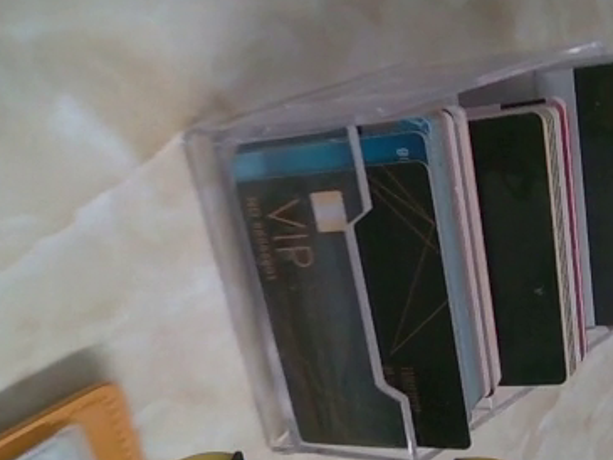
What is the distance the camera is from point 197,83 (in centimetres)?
18.2

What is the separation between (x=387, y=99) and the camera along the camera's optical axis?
0.171m

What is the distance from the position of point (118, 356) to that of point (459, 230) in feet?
0.310

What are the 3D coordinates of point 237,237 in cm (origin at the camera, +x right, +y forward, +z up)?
(-2.0, 19.5, -0.2)

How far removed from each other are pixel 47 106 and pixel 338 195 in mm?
72

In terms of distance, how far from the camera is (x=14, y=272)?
0.507 ft

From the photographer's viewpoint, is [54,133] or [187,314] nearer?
[54,133]

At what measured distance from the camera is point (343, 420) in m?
0.194

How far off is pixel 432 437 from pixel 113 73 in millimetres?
129

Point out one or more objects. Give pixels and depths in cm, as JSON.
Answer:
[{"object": "credit cards", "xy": [464, 282], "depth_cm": 17.5}, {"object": "card holder", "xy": [346, 291], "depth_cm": 17.8}]

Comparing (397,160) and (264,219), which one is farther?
(264,219)

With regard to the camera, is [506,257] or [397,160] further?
[506,257]

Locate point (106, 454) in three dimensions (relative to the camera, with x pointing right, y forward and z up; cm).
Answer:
(-4.9, 16.3, -5.5)

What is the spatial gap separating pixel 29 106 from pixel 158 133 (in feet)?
0.108

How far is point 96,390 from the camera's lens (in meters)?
0.160

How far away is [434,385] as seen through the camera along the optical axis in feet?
0.589

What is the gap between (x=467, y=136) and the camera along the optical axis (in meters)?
0.171

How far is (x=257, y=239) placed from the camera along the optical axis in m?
0.187
